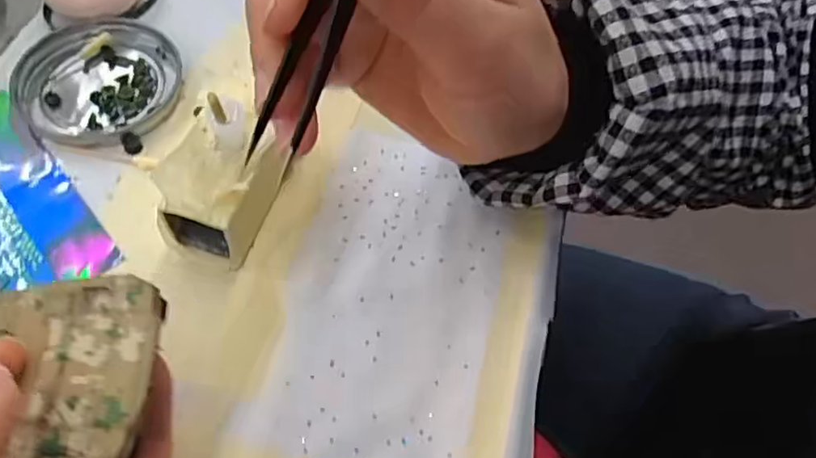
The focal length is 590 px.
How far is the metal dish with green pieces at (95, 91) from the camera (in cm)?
29.4
